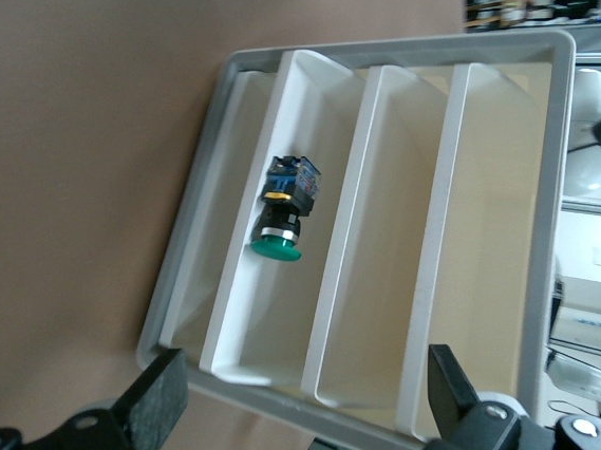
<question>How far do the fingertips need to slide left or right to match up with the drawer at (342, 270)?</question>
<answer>right: 0.6 inches</answer>
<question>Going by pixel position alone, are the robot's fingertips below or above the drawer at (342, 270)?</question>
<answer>below</answer>
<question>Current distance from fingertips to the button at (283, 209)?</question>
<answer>6.4 inches</answer>
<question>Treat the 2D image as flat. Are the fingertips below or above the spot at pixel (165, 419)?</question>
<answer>above</answer>
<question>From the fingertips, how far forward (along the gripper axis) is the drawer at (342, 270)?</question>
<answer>5.2 inches</answer>
